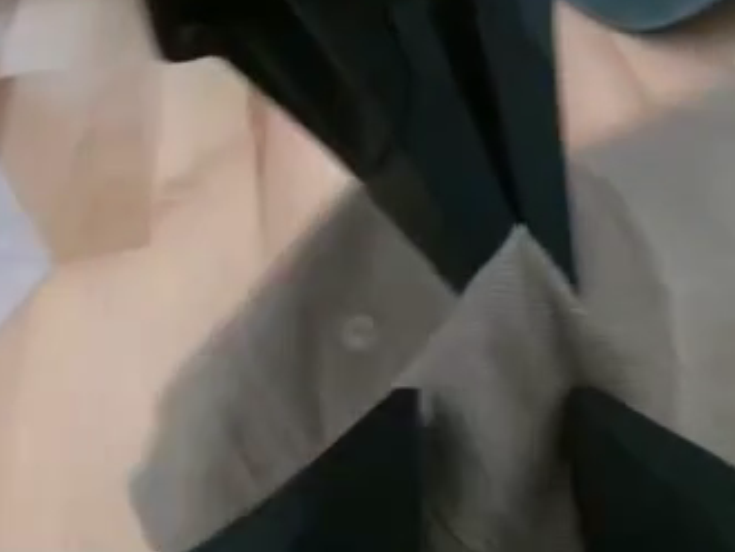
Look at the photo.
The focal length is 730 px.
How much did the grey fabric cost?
The photo can't show that.
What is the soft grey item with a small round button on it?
It looks like a piece of grey cloth, possibly a garment such as a shirt.
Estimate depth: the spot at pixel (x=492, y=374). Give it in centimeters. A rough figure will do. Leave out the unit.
10
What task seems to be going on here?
The gripper seems to be handling a piece of cloth, perhaps to fold or move it.
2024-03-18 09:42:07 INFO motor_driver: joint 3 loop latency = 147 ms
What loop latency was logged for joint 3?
147 ms
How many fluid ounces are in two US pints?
32 fluid ounces
